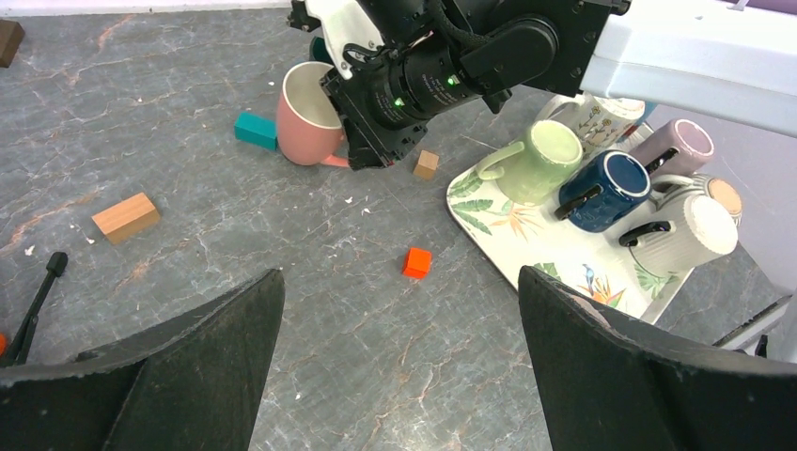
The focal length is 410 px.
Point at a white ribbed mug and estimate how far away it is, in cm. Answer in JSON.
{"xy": [687, 237], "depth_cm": 50.6}
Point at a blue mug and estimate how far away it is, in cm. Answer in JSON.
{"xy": [607, 190], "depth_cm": 51.0}
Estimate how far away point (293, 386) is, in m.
0.390
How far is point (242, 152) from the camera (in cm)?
48.9
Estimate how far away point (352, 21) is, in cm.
33.3
